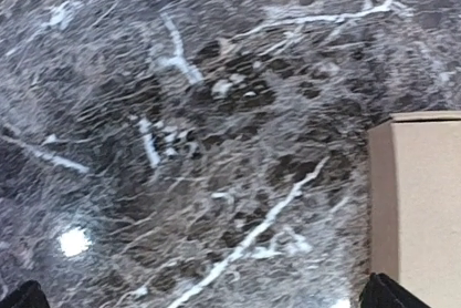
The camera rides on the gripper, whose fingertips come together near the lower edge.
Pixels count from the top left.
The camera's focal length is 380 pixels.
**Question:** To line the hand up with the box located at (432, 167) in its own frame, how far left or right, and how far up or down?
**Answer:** 15.7 cm right / 4.3 cm down

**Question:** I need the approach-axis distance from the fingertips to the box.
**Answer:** 12.4 cm

